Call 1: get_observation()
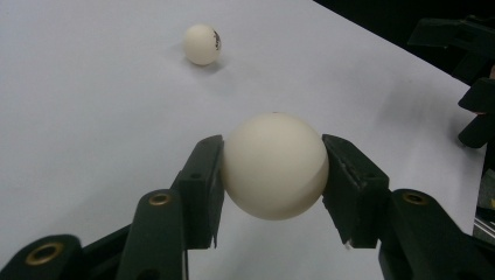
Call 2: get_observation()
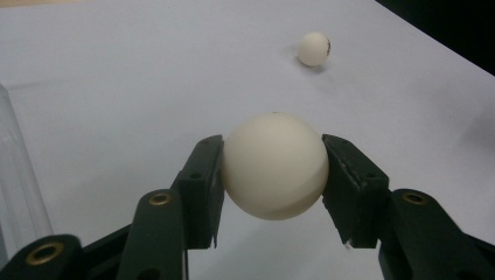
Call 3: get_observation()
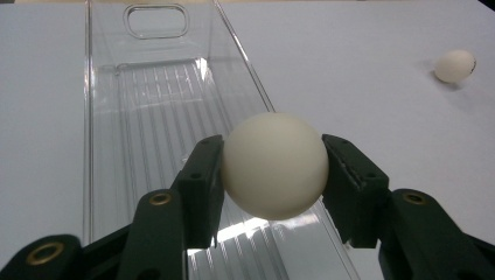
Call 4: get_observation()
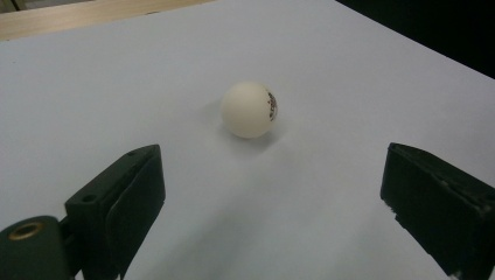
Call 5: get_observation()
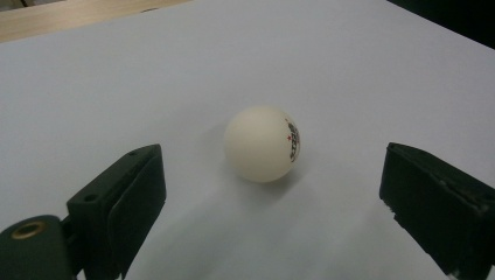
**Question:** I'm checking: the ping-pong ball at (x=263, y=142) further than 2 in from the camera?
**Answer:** Yes.

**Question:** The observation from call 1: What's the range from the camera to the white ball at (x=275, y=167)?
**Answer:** 2.8 in.

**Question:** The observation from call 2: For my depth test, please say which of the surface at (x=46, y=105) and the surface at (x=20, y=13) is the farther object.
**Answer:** The surface at (x=20, y=13).

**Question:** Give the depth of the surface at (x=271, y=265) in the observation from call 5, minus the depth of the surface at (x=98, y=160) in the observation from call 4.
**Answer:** -1.7 in.

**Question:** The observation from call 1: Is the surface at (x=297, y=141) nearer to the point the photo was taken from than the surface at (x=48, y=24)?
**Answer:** Yes.

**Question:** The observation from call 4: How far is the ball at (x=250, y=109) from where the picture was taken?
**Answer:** 6.4 in.

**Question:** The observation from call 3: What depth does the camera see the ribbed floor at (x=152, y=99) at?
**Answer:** 9.3 in.

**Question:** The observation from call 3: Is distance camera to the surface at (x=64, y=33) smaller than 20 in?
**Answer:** Yes.

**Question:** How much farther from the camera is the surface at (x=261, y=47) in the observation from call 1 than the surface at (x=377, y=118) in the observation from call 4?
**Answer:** 3.8 in.

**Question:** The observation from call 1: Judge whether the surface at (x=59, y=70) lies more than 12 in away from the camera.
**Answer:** No.

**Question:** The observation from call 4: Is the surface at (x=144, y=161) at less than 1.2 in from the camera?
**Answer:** No.

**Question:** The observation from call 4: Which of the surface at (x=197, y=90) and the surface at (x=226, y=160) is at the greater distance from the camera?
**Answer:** The surface at (x=197, y=90).

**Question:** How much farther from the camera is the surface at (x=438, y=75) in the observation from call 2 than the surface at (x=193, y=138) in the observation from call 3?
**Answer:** 6.4 in.

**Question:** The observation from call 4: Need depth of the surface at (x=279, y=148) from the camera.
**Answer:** 7.4 in.

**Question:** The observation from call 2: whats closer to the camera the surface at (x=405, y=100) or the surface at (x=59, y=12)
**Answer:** The surface at (x=59, y=12).

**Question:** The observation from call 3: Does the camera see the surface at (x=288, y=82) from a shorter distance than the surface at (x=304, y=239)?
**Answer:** No.

